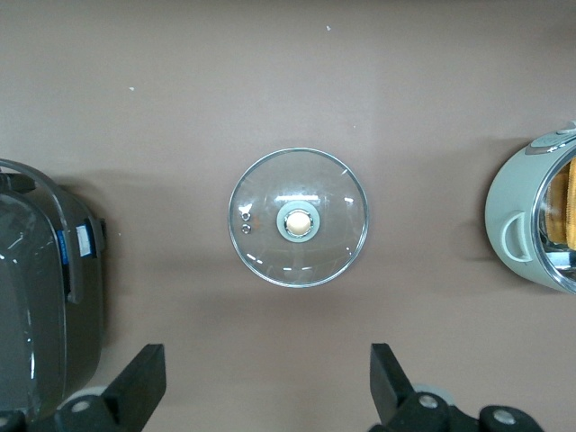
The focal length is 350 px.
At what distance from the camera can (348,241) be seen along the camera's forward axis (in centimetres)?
60.7

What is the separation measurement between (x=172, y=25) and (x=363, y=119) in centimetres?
34.9

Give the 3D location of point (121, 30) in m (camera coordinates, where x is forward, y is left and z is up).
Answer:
(0.565, 0.277, 0.310)

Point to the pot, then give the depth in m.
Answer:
[518,230], 0.491 m

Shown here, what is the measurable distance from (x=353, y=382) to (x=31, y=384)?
1.607 feet

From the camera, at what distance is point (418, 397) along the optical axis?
4.20 inches

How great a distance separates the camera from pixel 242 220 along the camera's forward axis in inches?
23.66

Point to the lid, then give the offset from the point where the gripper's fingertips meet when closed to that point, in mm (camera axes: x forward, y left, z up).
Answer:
(298,219), offset (382, -22, 63)

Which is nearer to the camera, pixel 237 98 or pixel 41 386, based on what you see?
pixel 41 386

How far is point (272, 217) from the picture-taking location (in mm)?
601

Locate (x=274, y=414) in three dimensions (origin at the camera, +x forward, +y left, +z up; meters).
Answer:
(0.638, 0.029, -0.358)

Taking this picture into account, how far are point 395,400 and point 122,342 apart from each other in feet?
2.06

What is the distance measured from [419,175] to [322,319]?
0.997 ft

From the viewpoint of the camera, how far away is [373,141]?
0.59 meters

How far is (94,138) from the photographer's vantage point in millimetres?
583

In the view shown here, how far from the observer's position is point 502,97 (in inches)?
22.93

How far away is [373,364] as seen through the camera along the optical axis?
15.7cm

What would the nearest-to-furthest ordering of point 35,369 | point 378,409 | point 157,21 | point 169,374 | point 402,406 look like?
point 402,406 < point 378,409 < point 35,369 < point 157,21 < point 169,374

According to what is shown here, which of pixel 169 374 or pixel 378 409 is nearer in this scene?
pixel 378 409
